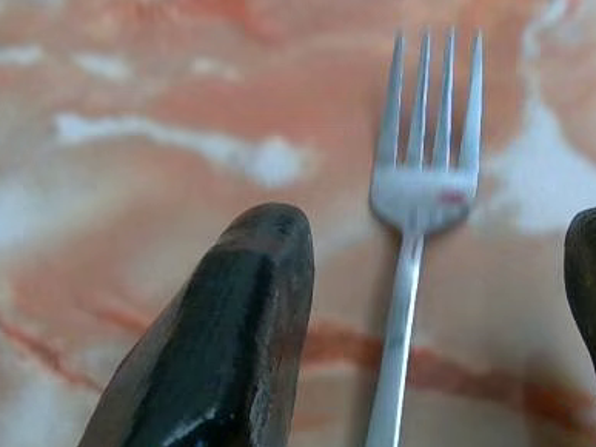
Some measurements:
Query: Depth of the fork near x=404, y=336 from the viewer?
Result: 11.2 centimeters
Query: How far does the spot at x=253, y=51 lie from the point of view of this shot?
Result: 18.3 centimeters
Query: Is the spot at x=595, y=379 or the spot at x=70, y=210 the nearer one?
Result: the spot at x=595, y=379
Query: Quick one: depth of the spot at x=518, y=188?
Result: 13.2 centimeters
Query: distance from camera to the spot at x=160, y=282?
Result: 13.2 centimeters
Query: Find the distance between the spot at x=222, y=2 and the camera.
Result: 20.4 centimeters
